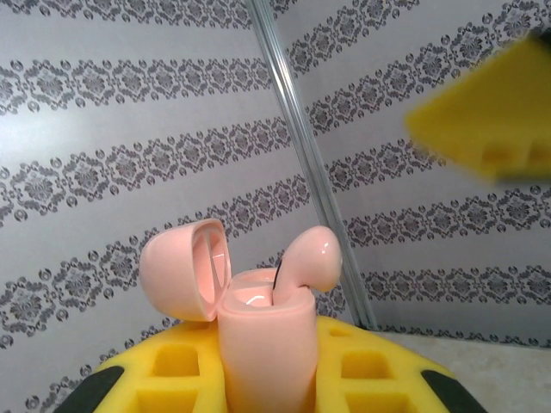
Relative to the camera, the spot at (201, 50) sits at a depth of 643 millimeters.
Relative to the camera, the spot at (259, 153) sits at a depth of 700 millimeters.
Relative to the camera, the spot at (349, 350) sits at a depth of 68 millimeters.
Relative to the camera, the spot at (399, 291) sits at a depth of 738 millimeters.
